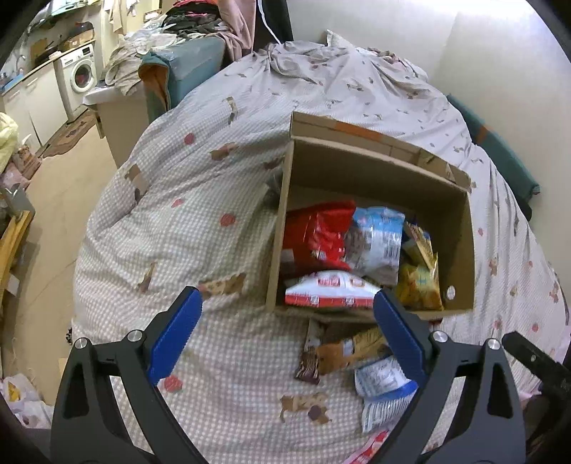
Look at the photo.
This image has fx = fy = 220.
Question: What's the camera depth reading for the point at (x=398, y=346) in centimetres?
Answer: About 7.5 cm.

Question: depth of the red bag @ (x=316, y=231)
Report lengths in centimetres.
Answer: About 23.3 cm.

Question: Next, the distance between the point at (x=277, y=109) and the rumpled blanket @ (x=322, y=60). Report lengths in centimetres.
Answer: About 68.8 cm.

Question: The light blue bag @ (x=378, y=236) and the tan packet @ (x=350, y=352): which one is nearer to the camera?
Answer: The tan packet.

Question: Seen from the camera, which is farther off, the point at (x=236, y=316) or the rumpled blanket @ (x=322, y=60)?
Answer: The rumpled blanket @ (x=322, y=60).

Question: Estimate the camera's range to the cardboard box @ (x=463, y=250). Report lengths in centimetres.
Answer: About 24.8 cm.

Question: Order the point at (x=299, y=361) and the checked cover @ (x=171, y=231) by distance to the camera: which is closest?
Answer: The point at (x=299, y=361).

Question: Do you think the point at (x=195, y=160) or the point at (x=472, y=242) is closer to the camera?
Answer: The point at (x=472, y=242).

